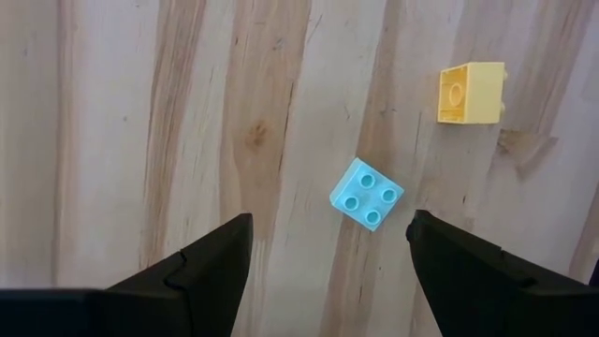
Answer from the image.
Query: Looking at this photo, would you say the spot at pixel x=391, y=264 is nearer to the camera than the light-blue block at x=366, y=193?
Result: No
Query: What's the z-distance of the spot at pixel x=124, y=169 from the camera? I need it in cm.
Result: The spot at pixel x=124, y=169 sits about 19.4 centimeters away.
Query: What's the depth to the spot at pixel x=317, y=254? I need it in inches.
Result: Close to 8.3 inches.
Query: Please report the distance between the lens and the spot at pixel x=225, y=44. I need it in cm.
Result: Estimated at 18.0 centimeters.
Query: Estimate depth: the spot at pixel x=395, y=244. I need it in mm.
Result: Around 210 millimeters.
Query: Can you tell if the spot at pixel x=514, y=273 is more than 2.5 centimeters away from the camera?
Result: Yes
